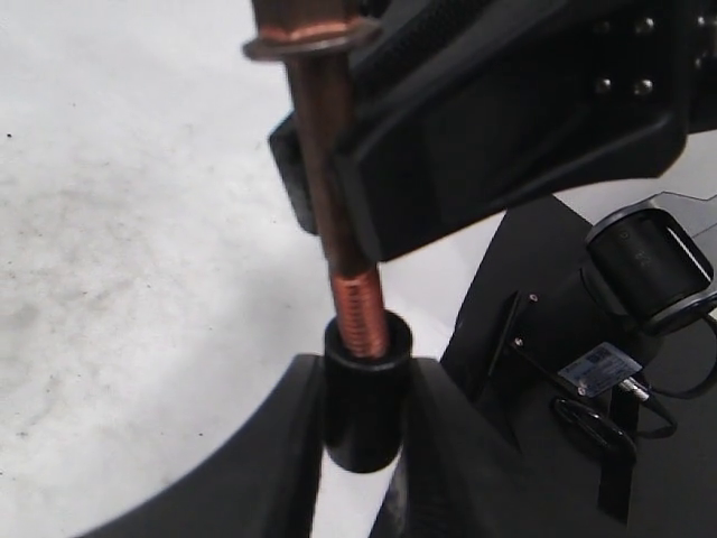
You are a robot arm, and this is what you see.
How far does the surface at 204,409 lie from the point of view of this shot (centimetres)? A rough figure will do.
Answer:
35 cm
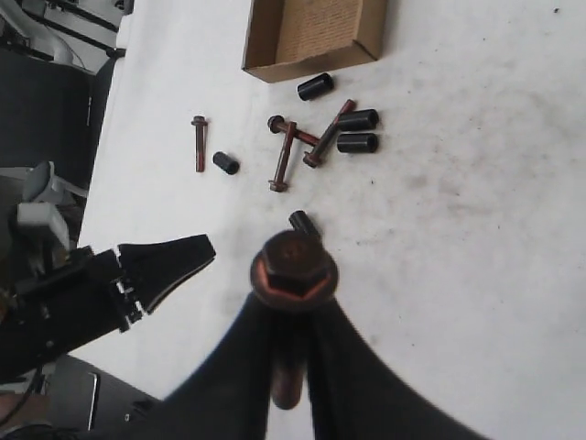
How far does the black wedge at 169,264 lie from the point of view of this shot (centimetres)? A rough figure will do.
Answer:
37 cm
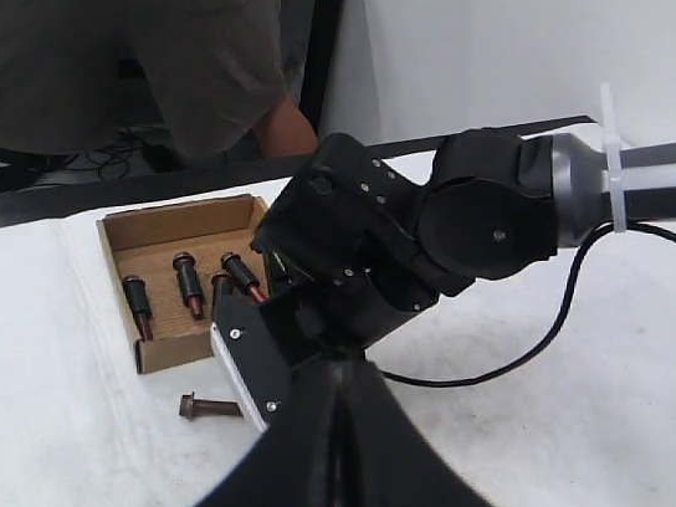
How far does the cardboard box at 178,349 lie from the point of view of this shot (centimetres)? A rough figure will do.
Answer:
47 cm
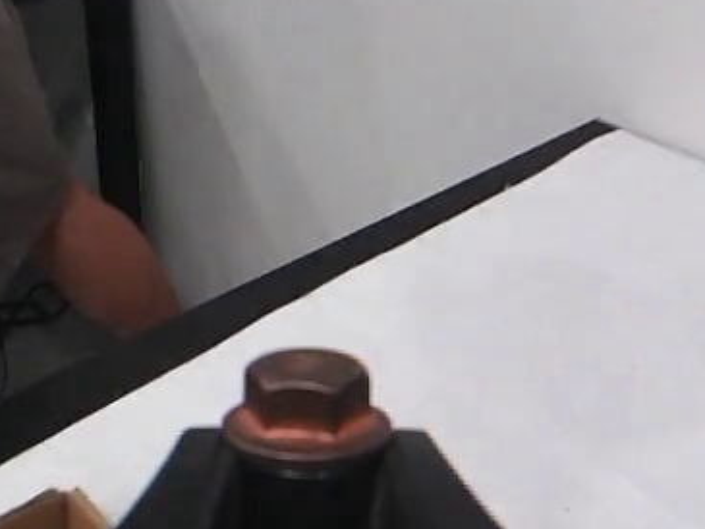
How far does the surface at 578,250 lie from the point of view of this shot (centimetres)? A rough figure will do.
Answer:
69 cm
